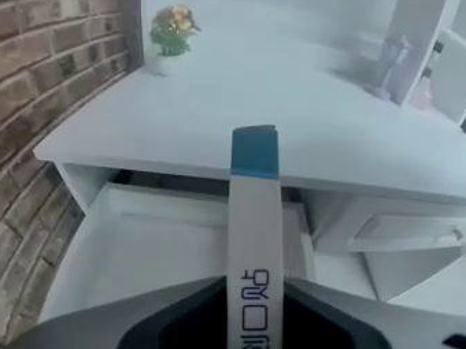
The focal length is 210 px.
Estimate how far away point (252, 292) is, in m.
0.076
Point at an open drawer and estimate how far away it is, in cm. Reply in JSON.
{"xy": [148, 238], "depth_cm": 33.4}
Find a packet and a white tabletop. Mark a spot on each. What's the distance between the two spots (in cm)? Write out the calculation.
Packet: at (254, 227), depth: about 8.4 cm
White tabletop: at (256, 110), depth: about 30.8 cm
Offset in the image plane: about 12.7 cm
Depth offset = 30.8 - 8.4 = 22.4 cm
Distance = sqrt(offset in the image plane^2 + depth offset^2) = sqrt(12.7^2 + 22.4^2) = 25.7 cm
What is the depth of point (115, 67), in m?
0.500
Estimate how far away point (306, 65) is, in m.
0.626
